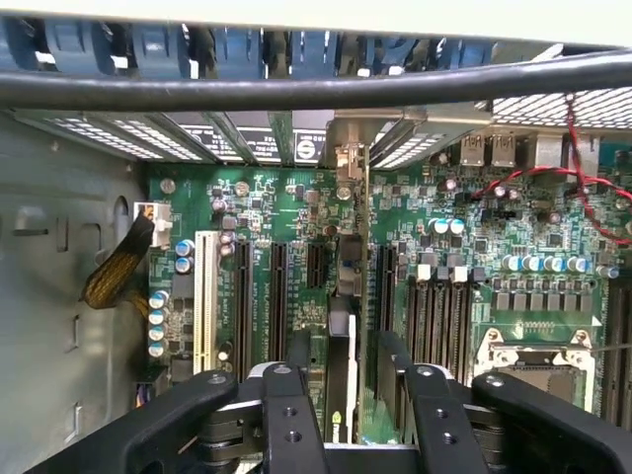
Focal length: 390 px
the spot at 166,197–the motherboard located at 494,227 distance:
19.1 cm
the case located at 59,296 depth:
15.3 cm
nearer the camera, the spot at 427,135 or the motherboard located at 494,227:
the spot at 427,135
camera range gap the spot at 177,322 over the spot at 308,69:
12.0 cm
